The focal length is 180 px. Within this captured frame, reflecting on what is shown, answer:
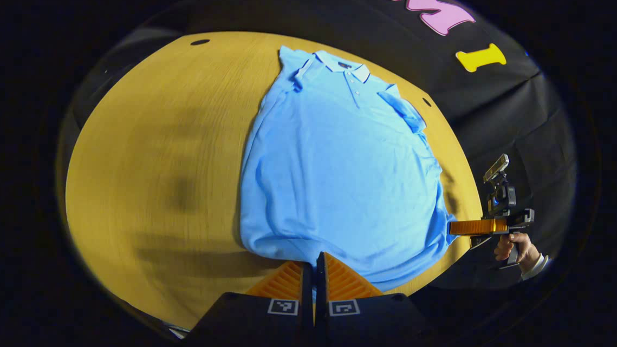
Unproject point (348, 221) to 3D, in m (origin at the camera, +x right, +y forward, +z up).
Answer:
(0.043, 0.177, -0.059)

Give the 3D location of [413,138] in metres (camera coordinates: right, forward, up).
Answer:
(0.222, 0.315, 0.088)

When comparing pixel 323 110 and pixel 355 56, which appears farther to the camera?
pixel 355 56

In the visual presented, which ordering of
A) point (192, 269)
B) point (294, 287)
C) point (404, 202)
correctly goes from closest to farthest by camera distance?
1. point (294, 287)
2. point (192, 269)
3. point (404, 202)

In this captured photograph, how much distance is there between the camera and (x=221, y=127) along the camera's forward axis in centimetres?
17.5

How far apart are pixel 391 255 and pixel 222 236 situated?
19.4 cm

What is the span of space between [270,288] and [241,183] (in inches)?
4.27

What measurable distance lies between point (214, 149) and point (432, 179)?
360 millimetres

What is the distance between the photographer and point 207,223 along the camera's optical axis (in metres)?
0.129

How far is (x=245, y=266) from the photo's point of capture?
12.4cm

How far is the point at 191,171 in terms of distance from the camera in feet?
0.467

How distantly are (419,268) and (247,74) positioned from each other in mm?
439

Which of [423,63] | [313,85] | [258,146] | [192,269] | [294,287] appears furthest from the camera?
[423,63]

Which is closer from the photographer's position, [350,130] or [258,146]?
[258,146]

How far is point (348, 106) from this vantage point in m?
0.274

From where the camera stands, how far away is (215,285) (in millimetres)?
105

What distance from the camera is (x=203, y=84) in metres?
0.195

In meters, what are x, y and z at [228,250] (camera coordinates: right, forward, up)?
(-0.070, 0.125, -0.075)

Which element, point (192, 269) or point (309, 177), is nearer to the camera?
point (192, 269)

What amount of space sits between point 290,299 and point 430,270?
0.878 feet

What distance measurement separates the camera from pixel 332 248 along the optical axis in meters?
0.155

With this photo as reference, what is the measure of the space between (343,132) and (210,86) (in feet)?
0.711

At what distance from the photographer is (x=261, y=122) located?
0.185 meters
